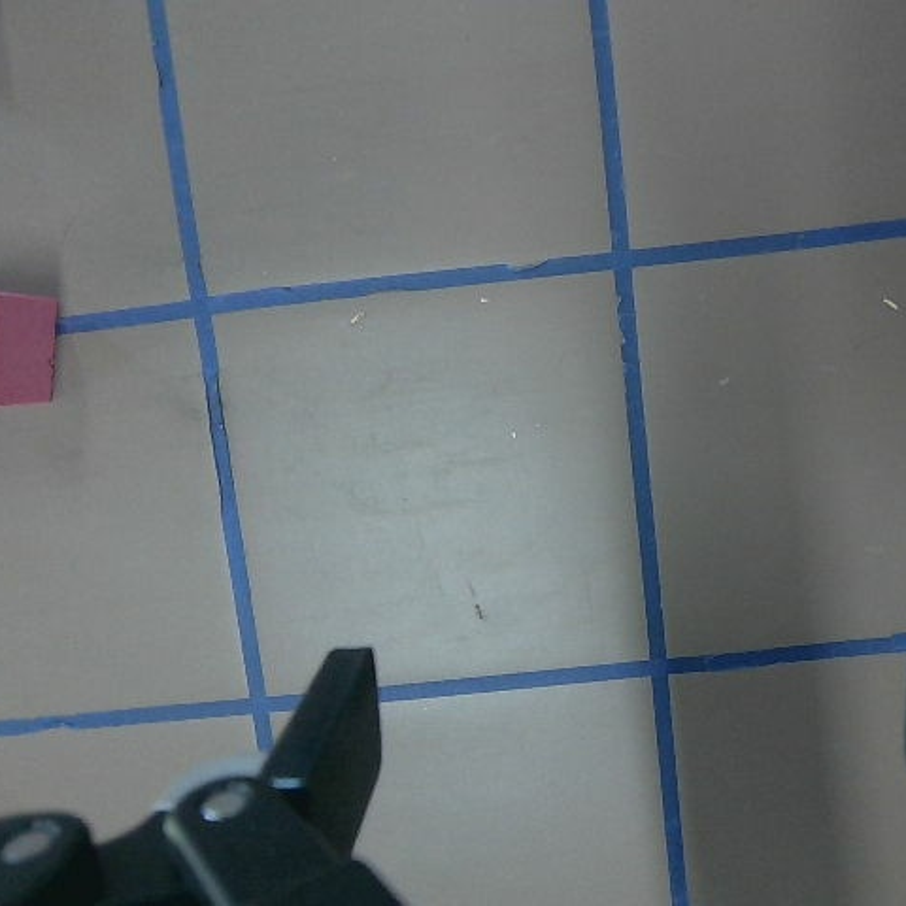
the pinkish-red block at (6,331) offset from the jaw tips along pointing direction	31cm
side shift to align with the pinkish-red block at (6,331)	Left by 32cm
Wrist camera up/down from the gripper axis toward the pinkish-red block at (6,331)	Up
